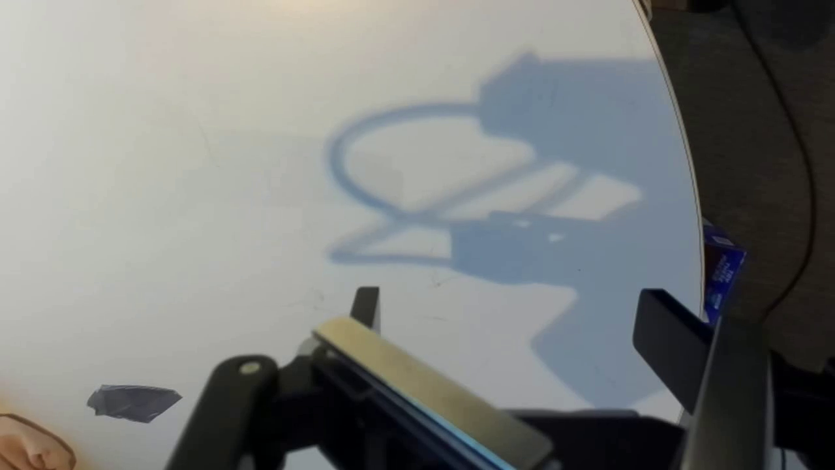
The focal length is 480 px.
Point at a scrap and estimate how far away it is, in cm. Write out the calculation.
Pixel: (134, 402)
Edge pixels: (88, 398), (169, 407)
Span in the image = sqrt((169 - 88)**2 + (407 - 398)**2) = 81 px
Actual span ~ 6.4 cm
Distance = focal length * actual span / span in the image = 480 * 6.4 / 81 = 37.9 cm
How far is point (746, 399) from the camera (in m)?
0.091
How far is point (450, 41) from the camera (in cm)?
23.7
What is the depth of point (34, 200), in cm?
29.5
